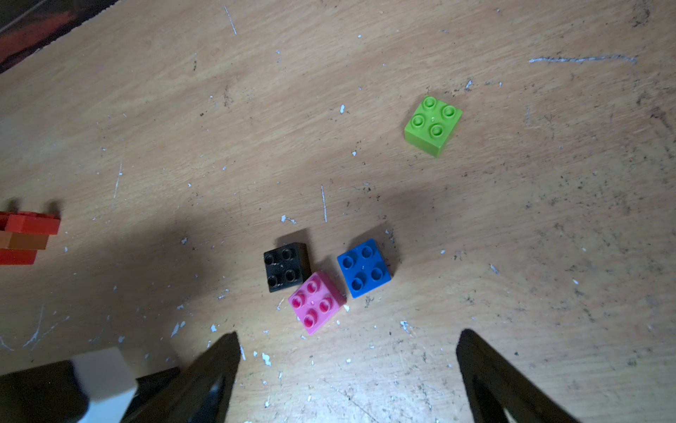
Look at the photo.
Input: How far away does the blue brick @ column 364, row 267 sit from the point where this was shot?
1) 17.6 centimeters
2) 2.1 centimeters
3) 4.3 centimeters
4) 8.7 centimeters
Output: 1
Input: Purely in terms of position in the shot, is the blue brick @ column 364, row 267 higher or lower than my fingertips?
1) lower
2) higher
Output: 2
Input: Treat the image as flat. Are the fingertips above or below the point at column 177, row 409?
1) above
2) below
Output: 1
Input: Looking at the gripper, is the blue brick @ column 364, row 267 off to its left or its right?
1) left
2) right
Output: 2
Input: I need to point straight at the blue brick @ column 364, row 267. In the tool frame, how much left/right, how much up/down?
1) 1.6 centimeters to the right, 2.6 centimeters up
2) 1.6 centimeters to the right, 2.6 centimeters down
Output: 2
